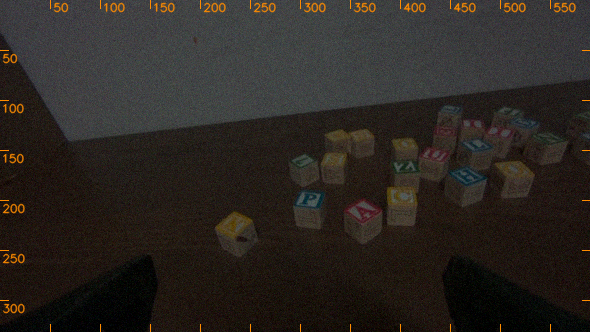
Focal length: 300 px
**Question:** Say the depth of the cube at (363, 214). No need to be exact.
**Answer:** 30cm

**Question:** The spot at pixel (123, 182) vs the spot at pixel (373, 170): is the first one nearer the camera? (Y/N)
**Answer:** N

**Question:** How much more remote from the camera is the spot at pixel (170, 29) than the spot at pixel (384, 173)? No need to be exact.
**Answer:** 13cm

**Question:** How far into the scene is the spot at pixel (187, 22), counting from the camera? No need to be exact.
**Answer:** 53cm

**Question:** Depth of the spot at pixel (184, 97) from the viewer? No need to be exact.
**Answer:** 61cm

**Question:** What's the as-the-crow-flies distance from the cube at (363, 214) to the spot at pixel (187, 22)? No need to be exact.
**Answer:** 46cm

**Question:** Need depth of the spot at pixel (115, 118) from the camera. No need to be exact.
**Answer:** 63cm

